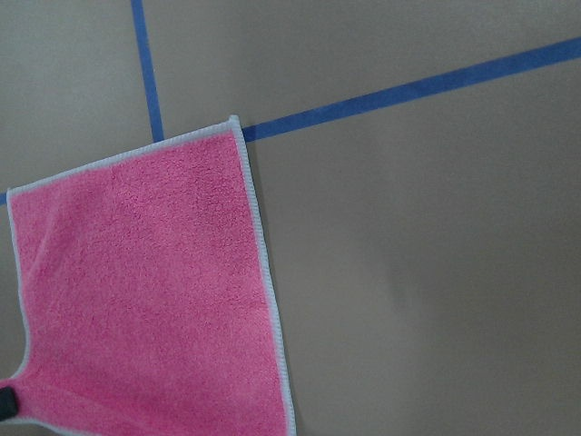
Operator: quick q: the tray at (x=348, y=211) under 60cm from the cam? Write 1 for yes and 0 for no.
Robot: not in the image
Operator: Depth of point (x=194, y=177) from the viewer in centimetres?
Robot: 30cm
